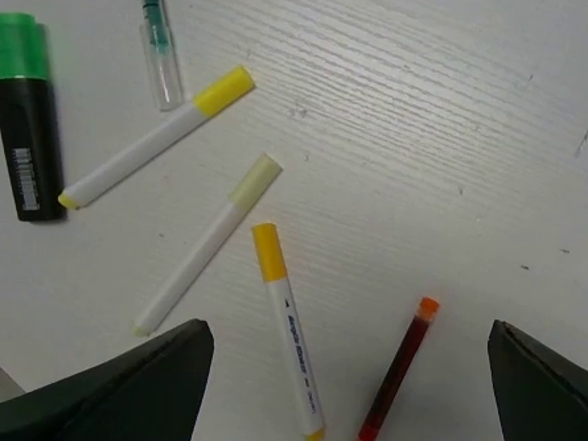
Ignoring sideways offset, the black-green highlighter is ahead of the fingertips along the approach axis by fifteen centimetres.
The lateral offset of the black-green highlighter from the gripper fingertips is seventeen centimetres left.
